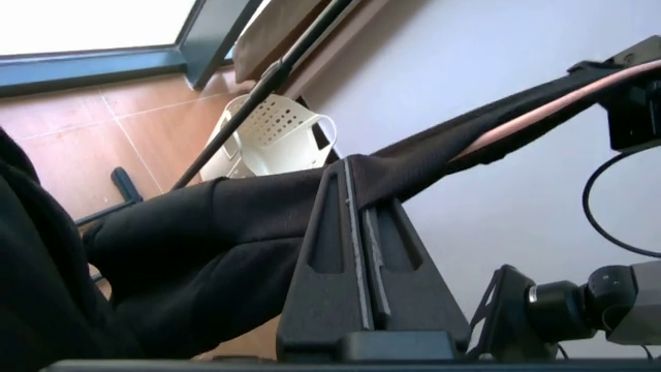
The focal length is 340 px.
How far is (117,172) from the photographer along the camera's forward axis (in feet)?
3.39

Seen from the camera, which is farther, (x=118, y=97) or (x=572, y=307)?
(x=118, y=97)

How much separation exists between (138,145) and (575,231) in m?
1.57

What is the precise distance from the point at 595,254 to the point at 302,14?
1.34 meters

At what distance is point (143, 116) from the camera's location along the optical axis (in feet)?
3.91

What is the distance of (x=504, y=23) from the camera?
1.09 m

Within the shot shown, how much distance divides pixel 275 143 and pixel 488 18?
0.89 m

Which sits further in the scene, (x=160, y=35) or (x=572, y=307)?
(x=160, y=35)

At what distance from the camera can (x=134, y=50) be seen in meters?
1.23

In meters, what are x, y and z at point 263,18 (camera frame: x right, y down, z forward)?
(-0.238, -0.632, 1.252)

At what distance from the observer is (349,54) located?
1429 mm

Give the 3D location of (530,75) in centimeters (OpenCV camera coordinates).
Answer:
(67.2, -36.8, 110.4)

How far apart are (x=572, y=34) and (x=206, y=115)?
51.54 inches

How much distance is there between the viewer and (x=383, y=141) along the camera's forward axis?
149.2 cm

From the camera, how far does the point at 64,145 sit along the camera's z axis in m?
1.00

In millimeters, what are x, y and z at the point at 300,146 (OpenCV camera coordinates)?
(-110, -162, 1343)

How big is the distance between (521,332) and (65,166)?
1.20m

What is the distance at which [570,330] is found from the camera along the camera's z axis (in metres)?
0.49

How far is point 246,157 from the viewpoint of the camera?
1392 millimetres

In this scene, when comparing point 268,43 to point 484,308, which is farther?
point 268,43

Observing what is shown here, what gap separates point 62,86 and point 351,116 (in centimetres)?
106.4
